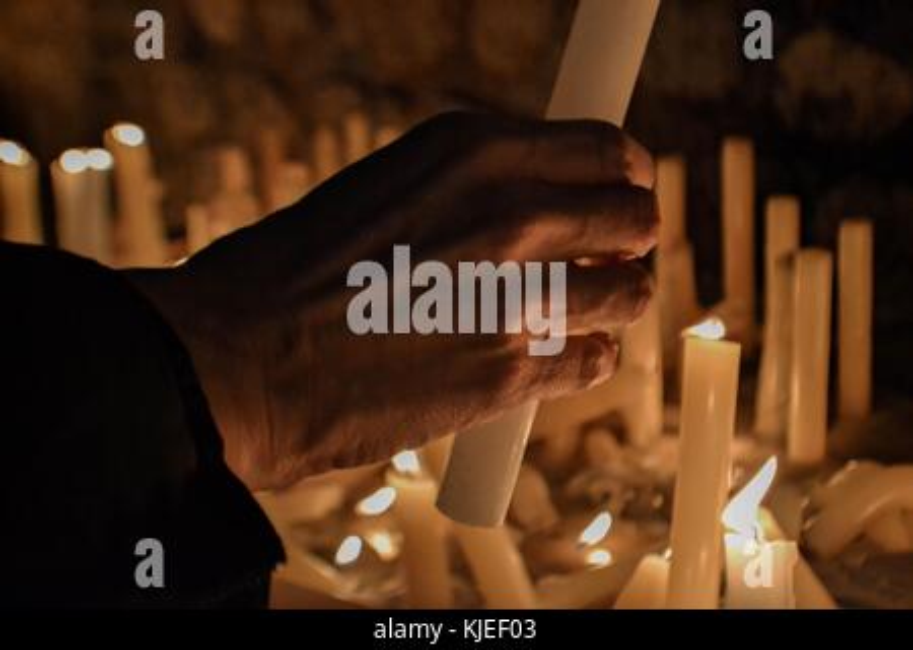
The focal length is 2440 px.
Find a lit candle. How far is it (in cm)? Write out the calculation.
Position in the image: (703, 466)
Endpoints: (690, 608), (715, 321)
Apparent span = √((715 - 690)² + (608 - 321)²) = 288 px
Physical span ≈ 11.5 cm
Depth = focal length · physical span / apparent span = 2440 · 11.5 / 288 = 97.4 cm
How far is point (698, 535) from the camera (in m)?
0.97
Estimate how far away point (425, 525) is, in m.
1.06
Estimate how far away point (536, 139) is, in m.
0.74
